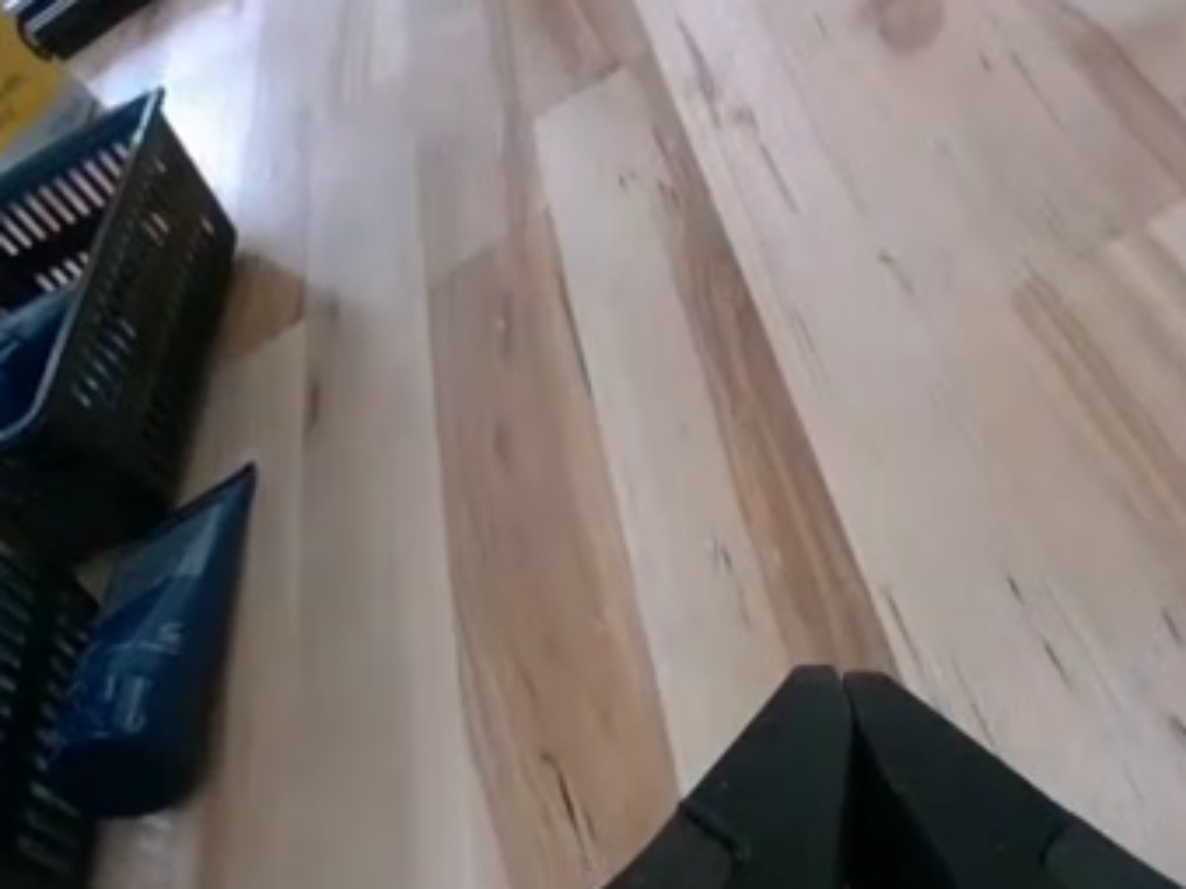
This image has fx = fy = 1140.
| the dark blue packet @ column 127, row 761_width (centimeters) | 3.0 |
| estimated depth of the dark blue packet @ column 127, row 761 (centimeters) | 24.8 |
